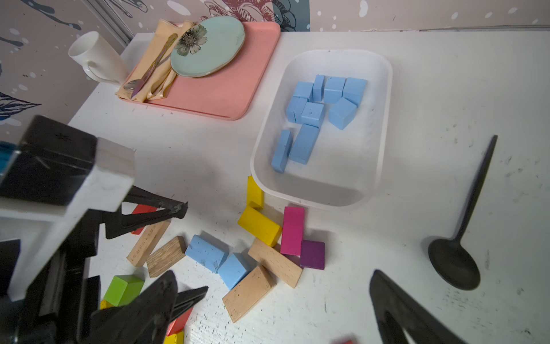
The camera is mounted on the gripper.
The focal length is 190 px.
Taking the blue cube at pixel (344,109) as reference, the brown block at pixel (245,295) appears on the left side in the photo.
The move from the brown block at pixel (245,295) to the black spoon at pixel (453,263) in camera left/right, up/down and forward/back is 236 millimeters to the right, 47 millimeters up and 22 millimeters back.
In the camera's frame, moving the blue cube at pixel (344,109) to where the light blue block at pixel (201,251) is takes 219 millimeters to the left, 202 millimeters down and 19 millimeters back.
